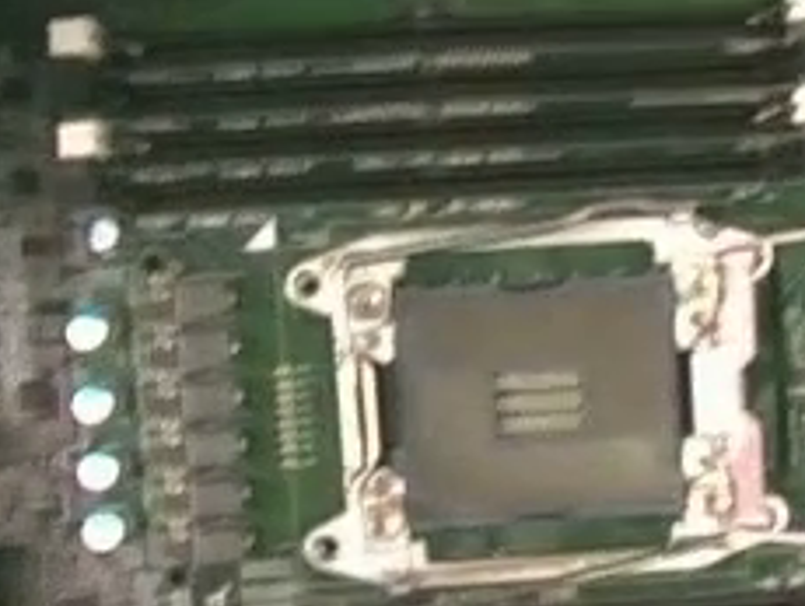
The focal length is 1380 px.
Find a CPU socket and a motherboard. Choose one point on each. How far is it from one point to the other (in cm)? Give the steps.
CPU socket: pixel (544, 429), depth ≈ 29.3 cm
Motherboard: pixel (404, 436), depth ≈ 29.2 cm
Difference across the image ≈ 3.0 cm
Depth difference = 29.3 − 29.2 = 0.1 cm
Straight-line distance = √(difference across the image² + depth difference²) = √(3.0² + 0.1²) = 3.0 cm
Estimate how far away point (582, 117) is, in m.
0.29
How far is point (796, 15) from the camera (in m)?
0.28
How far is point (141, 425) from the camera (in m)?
0.29
